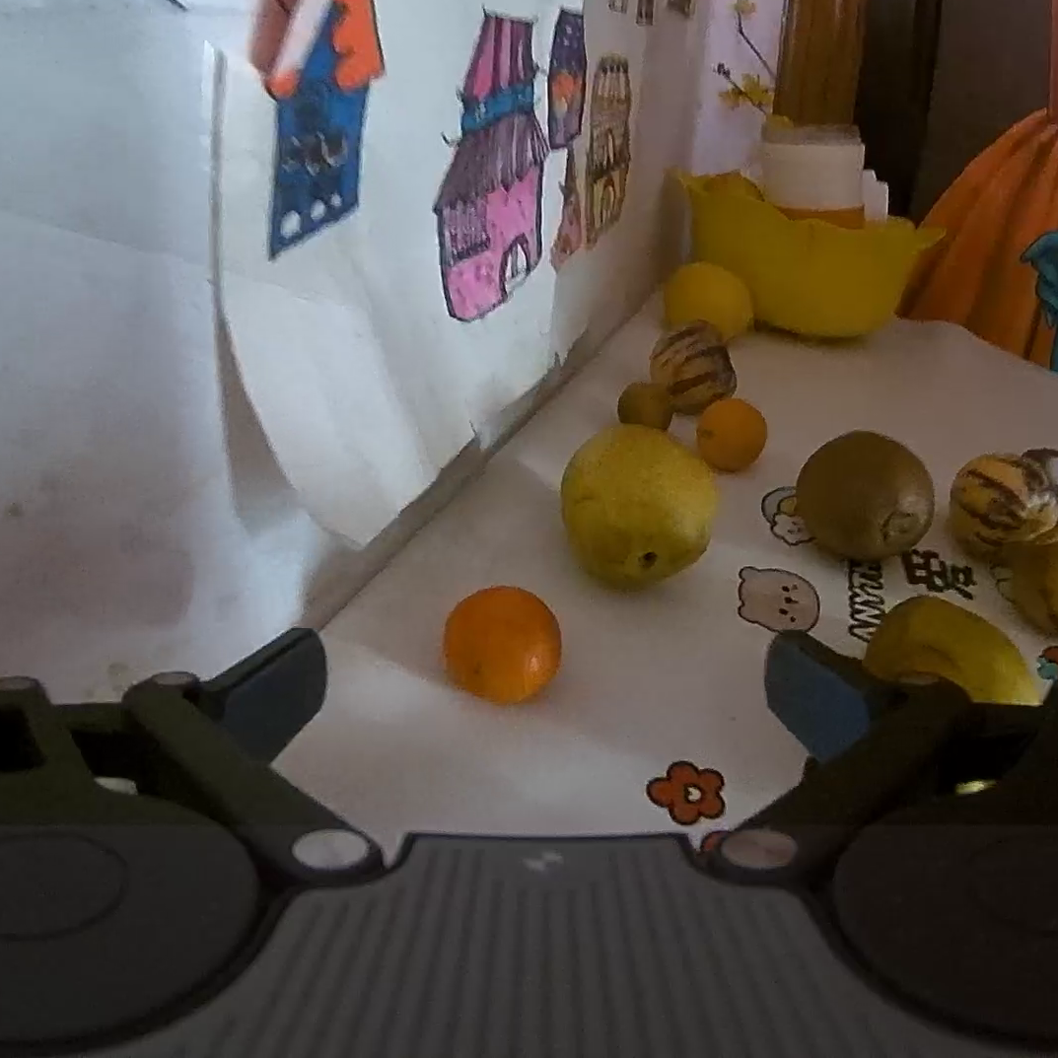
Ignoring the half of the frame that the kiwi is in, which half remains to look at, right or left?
Left.
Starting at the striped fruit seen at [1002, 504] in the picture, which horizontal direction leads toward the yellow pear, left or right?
Left.
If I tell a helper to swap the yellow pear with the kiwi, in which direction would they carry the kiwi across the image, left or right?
Left.
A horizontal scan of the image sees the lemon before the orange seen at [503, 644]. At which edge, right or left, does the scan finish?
Left.
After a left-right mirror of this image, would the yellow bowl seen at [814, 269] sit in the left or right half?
Left.
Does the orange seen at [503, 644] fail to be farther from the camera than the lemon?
Yes.
